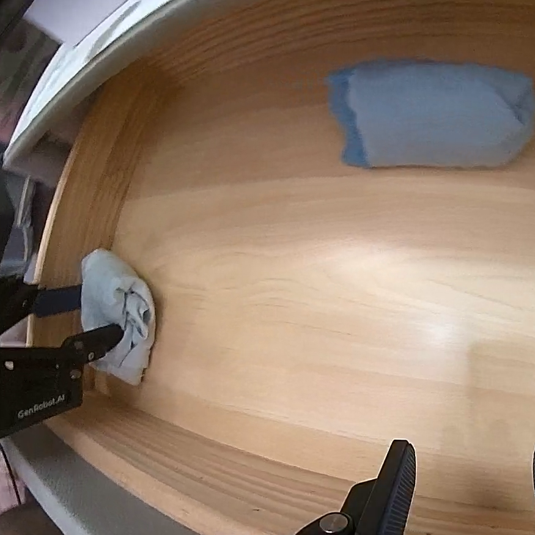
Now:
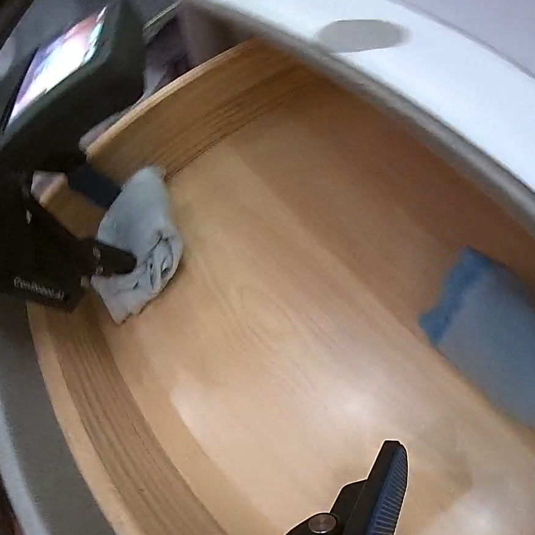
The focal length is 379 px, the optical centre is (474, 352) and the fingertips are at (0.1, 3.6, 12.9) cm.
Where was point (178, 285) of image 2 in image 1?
[165, 317]
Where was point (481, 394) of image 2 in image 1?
[439, 170]
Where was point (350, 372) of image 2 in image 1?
[318, 243]
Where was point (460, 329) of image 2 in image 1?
[372, 130]
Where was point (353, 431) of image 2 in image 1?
[352, 287]
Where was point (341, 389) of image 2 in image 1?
[319, 264]
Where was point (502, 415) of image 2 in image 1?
[473, 173]
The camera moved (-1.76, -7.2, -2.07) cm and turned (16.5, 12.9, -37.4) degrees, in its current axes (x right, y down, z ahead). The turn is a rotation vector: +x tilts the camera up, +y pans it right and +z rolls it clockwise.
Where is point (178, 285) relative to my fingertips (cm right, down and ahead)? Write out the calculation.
In image 1: (165, 317)
Lens distortion: too large to triangulate
Estimated depth ≈ 18.8 cm
Right of the camera ≈ -19.3 cm
Down from the camera ≈ -4.4 cm
Offset = (right, down, depth) - fingertips = (-19.3, -4.4, 18.8) - (0.1, 3.6, 12.9) = (-19.4, -8.0, 5.9) cm
Between the fingers? no
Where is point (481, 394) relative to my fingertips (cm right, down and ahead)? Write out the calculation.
In image 1: (439, 170)
Lens distortion: too large to triangulate
Estimated depth ≈ 21.8 cm
Right of the camera = (x - centre x) · depth / focal length = (481 - 474) · 21.8 / 379 = 0.4 cm
Down from the camera = (y - centre y) · depth / focal length = (394 - 352) · 21.8 / 379 = 2.4 cm
Offset = (right, down, depth) - fingertips = (0.4, 2.4, 21.8) - (0.1, 3.6, 12.9) = (0.3, -1.2, 8.9) cm
Between the fingers? no
